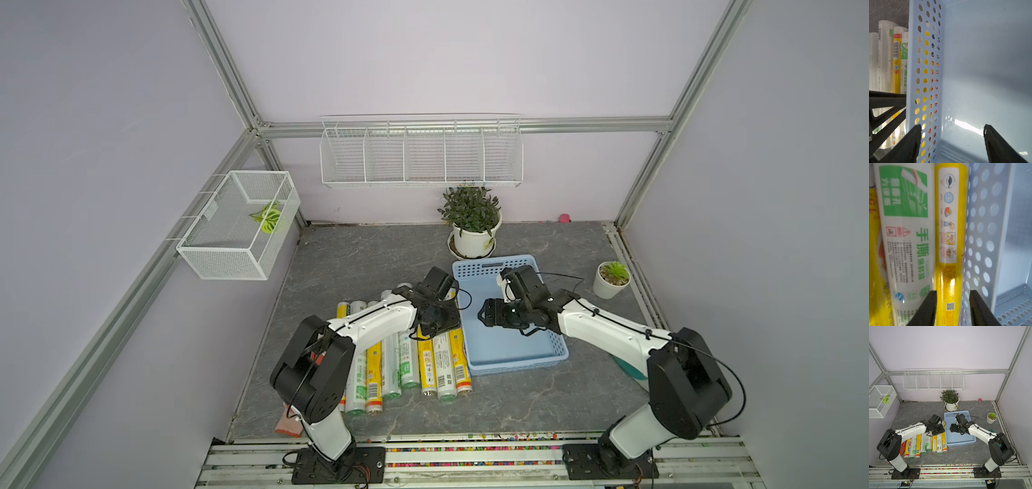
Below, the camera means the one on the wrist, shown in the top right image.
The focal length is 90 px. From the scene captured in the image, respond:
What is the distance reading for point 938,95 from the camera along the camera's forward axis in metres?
0.19

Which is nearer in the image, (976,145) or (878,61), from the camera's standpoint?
(976,145)

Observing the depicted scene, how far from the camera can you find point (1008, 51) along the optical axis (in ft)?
0.46

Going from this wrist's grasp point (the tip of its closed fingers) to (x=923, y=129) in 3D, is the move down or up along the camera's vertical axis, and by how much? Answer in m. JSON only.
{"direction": "down", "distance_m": 0.028}

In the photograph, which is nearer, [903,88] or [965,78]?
[965,78]

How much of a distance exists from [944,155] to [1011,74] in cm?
20.3

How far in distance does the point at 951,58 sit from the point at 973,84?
0.213 ft

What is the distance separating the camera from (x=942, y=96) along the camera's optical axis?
19.8 centimetres

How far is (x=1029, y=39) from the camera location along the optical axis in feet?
0.42

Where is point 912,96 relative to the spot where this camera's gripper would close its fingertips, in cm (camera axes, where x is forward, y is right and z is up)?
(3.8, -5.6, 2.8)

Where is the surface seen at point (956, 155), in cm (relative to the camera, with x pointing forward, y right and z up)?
(18.8, 1.3, -14.0)

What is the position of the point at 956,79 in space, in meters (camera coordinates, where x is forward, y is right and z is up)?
(0.183, 0.012, 0.004)

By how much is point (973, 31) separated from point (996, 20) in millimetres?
38

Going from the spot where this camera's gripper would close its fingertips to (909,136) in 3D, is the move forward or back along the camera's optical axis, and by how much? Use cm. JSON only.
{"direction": "back", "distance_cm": 1.9}

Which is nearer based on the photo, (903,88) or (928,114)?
(928,114)

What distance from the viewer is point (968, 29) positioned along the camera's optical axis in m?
0.17

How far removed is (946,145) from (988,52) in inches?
7.65

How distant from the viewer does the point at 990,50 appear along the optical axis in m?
0.15

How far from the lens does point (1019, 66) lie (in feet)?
0.44

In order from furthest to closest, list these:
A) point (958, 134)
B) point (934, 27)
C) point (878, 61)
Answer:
point (878, 61), point (958, 134), point (934, 27)

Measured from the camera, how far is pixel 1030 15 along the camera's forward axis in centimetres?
12.7

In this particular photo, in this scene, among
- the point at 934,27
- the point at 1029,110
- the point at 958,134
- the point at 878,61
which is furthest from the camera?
the point at 878,61

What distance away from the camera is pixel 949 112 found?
0.19 metres

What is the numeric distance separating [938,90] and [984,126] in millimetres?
104

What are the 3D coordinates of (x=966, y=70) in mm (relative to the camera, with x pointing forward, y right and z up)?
(172, 31, 20)

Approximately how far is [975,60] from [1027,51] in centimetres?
7.4

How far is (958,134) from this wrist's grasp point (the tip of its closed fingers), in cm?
10.3
